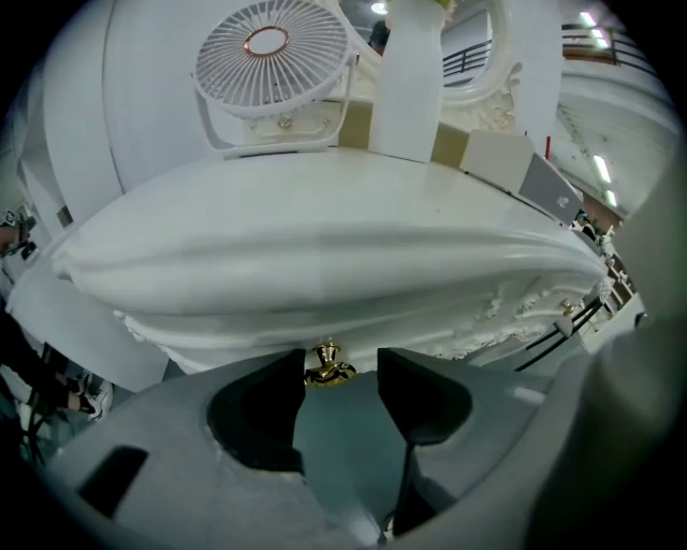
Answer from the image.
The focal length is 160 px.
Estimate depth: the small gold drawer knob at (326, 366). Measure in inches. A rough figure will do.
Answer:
The small gold drawer knob at (326, 366) sits about 4in away.
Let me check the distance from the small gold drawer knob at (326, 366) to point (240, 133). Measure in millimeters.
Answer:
I'd say 352mm.
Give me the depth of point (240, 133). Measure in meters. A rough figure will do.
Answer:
Point (240, 133) sits about 0.20m away.
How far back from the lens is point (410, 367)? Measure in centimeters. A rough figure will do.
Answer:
Close to 7cm.
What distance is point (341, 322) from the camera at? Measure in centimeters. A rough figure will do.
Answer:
It's 8cm away.
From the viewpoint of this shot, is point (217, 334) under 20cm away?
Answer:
Yes
